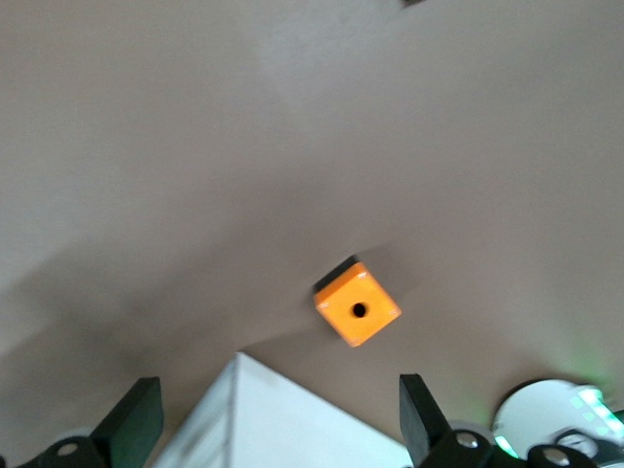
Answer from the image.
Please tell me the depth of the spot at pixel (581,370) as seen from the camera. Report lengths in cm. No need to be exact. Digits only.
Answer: 63
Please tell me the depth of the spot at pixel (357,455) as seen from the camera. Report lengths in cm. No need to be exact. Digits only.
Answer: 52
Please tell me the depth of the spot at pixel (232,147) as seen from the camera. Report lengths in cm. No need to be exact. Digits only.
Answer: 49
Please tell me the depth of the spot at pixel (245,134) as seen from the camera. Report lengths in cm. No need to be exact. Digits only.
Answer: 49
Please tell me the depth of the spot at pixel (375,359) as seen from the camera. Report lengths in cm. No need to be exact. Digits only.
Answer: 59
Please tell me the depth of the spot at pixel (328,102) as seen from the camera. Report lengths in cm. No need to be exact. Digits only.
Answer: 48
